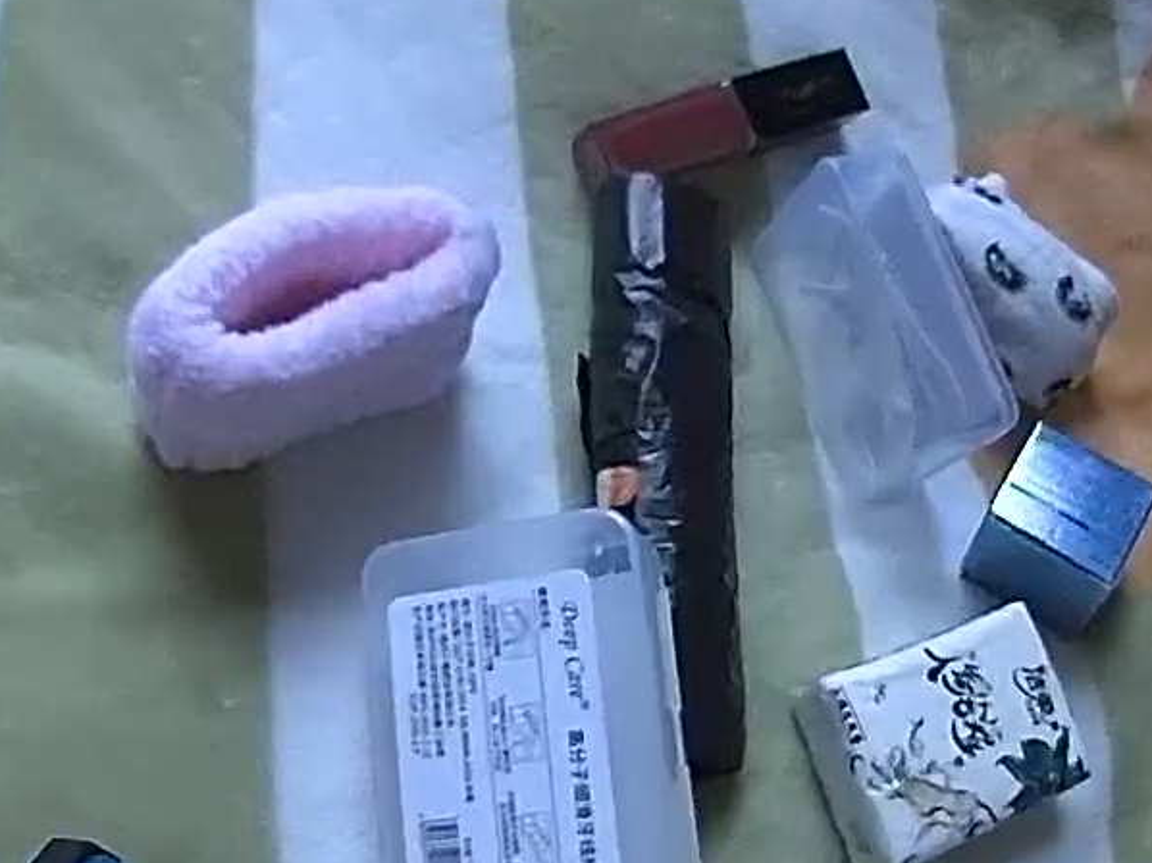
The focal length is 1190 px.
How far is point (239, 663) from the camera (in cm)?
24.0
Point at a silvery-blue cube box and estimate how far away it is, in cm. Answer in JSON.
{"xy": [1062, 523], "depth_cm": 28.6}
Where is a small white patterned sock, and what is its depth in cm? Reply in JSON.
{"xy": [1029, 282], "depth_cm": 30.7}
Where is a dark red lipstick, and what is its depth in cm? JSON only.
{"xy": [721, 118], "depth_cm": 30.5}
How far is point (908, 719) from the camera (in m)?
0.261
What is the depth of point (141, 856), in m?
0.221
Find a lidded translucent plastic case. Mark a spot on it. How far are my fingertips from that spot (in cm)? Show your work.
Where the fingertips would meet: at (641, 828), depth ≈ 13.1 cm
Lidded translucent plastic case: at (538, 763), depth ≈ 21.5 cm
Ahead = object depth − fingertip depth = 21.5 − 13.1 = 8.4 cm
Right of the fingertips ≈ -1.9 cm
Down from the fingertips ≈ 1.0 cm
Distance = √(ahead² + right² + down²) = √(8.4² + (-1.9)² + 1.0²) = 8.7 cm
